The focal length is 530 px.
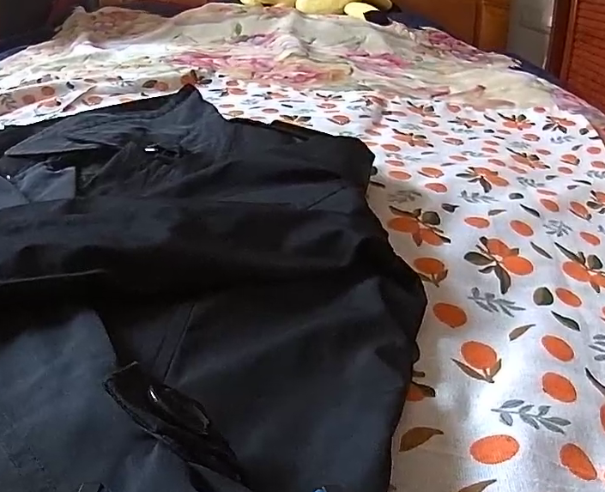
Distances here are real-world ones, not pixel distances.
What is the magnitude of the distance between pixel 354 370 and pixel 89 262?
5.10 inches

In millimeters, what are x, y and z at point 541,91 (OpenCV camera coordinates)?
(391, -265, 792)

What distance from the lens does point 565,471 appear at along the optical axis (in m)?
0.182

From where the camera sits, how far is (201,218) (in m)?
0.281

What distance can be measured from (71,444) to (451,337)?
0.628ft

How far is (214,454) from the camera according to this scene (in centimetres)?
14.2

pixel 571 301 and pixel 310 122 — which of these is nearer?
pixel 571 301

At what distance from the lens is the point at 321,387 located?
20.3 cm

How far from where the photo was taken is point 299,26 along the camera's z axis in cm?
138.8

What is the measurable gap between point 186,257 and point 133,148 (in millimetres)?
208

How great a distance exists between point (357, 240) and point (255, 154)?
0.508 feet

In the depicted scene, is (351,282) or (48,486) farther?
(351,282)

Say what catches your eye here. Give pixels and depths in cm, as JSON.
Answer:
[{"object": "bed", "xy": [559, 312], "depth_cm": 30.3}, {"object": "black coat", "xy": [62, 328], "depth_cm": 20.2}]

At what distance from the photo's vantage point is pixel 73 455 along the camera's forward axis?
13.9cm

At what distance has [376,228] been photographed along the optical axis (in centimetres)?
29.9

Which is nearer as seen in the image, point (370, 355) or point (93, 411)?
point (93, 411)

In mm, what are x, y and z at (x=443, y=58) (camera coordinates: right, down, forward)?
(371, -494, 1310)

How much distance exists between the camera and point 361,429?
0.181m
